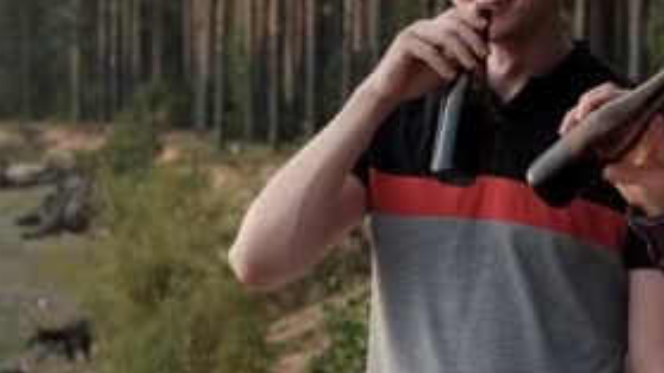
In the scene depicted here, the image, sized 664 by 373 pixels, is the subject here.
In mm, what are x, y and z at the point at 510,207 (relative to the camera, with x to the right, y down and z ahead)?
(291, 35, 2713)

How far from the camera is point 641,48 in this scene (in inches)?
887

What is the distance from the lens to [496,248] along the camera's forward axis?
8.92 ft

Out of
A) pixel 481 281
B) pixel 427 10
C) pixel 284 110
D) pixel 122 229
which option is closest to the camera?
pixel 481 281

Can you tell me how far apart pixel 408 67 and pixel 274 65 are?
1253 inches

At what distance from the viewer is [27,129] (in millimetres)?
71323

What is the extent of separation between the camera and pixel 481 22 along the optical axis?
2.62 m

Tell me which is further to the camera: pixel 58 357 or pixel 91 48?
pixel 91 48

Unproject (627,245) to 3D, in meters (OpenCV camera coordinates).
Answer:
(0.48, 0.10, 2.71)

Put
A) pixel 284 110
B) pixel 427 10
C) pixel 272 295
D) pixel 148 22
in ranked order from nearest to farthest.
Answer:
pixel 272 295, pixel 427 10, pixel 284 110, pixel 148 22

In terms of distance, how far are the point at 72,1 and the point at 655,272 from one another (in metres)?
71.6

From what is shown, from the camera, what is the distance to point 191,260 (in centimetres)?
1686

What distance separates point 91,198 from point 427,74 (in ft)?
104

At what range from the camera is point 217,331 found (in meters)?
11.7

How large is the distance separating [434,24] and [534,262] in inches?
17.1

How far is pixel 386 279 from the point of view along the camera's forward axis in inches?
111

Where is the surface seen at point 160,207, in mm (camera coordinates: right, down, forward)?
(-2184, 273, 21216)

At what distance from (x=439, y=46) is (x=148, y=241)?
52.7 feet

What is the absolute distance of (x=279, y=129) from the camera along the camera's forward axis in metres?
38.8

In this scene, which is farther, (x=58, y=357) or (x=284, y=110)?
(x=284, y=110)

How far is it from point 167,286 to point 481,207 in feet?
46.4

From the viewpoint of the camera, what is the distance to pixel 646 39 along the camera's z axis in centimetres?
2277
